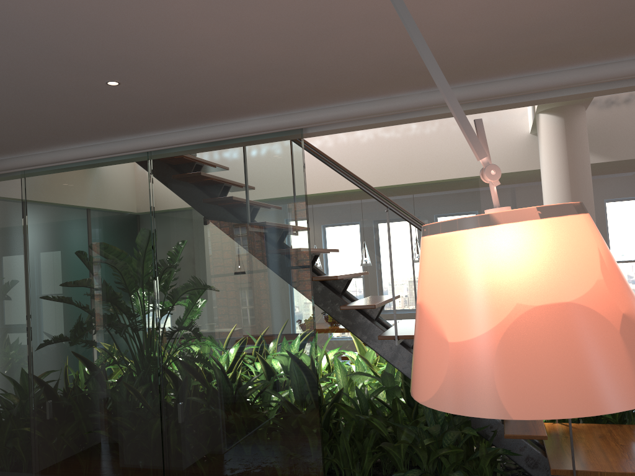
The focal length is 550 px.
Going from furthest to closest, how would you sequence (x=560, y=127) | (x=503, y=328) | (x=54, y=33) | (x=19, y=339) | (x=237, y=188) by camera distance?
1. (x=560, y=127)
2. (x=19, y=339)
3. (x=237, y=188)
4. (x=54, y=33)
5. (x=503, y=328)

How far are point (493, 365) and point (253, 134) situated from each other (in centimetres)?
238

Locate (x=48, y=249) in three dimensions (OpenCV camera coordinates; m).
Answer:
(-1.61, 0.07, 3.30)

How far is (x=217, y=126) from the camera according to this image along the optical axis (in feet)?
9.37

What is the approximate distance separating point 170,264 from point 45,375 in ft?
3.54

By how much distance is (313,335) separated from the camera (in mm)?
2764

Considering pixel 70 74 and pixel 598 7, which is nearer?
pixel 598 7

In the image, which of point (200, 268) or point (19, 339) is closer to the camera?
point (200, 268)

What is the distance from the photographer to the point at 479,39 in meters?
1.97

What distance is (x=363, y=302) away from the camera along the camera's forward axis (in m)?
3.13

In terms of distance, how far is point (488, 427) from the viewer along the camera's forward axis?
9.73 ft

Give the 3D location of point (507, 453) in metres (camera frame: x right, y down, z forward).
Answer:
(0.95, 1.08, 2.74)

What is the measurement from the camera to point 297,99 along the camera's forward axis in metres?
2.54

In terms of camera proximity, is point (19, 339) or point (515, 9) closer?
point (515, 9)

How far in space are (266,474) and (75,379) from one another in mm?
1274

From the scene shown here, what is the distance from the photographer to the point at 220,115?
2713 mm

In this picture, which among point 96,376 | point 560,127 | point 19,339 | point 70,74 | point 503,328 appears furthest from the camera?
point 560,127

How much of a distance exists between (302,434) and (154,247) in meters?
1.29

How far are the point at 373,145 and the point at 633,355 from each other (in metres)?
4.56

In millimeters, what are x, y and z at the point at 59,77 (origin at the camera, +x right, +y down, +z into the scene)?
(-969, -605, 2068)

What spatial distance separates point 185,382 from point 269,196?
111cm

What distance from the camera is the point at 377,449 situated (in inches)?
124

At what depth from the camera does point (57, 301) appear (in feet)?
10.7
